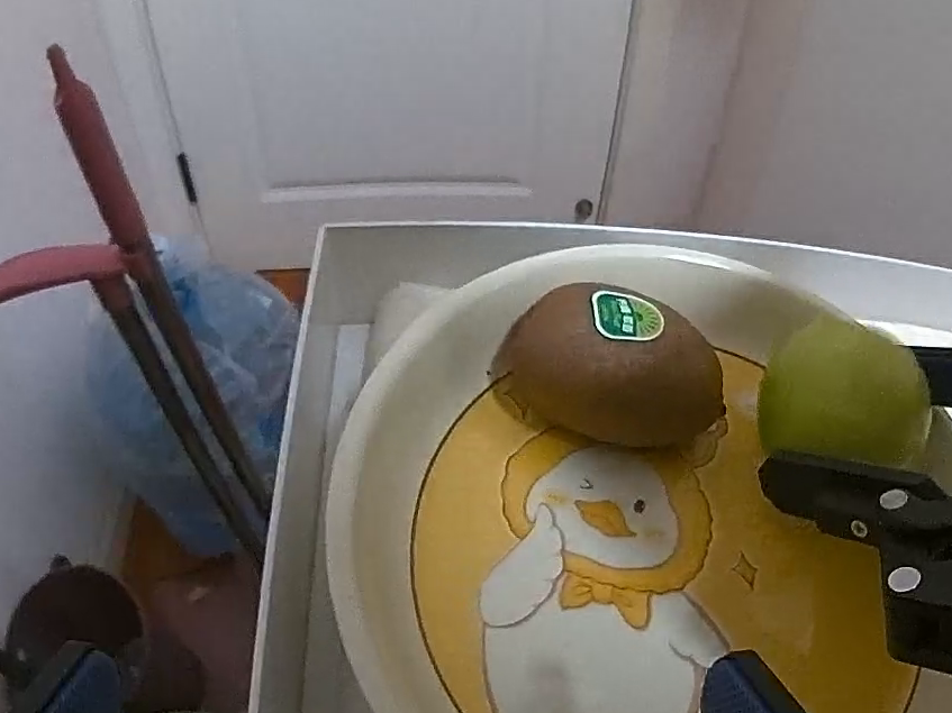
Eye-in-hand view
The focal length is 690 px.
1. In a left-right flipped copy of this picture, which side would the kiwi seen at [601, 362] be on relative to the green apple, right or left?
Right
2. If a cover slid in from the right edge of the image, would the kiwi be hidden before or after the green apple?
After
